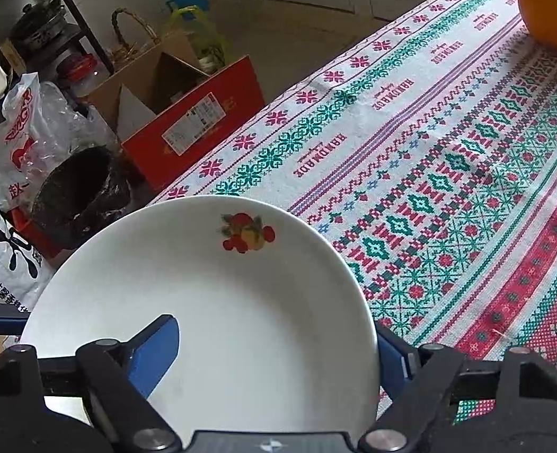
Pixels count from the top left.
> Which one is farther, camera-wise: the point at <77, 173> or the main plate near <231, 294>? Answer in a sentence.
Of the point at <77, 173> and the main plate near <231, 294>, the one with the larger depth is the point at <77, 173>.
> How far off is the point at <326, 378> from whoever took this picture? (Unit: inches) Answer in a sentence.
Measured from the camera, the point at <326, 378> is 5.3 inches away.
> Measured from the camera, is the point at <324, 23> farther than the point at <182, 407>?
Yes.
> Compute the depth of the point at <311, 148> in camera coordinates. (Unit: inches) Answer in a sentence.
The distance from the camera to the point at <311, 148> is 9.5 inches.
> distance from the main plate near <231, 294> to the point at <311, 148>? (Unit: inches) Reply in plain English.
Straight-line distance, the main plate near <231, 294> to the point at <311, 148>: 4.5 inches.
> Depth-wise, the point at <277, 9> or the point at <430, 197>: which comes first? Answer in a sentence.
Comparing how far the point at <277, 9> and the point at <430, 197> are from the camera, the nearer is the point at <430, 197>.
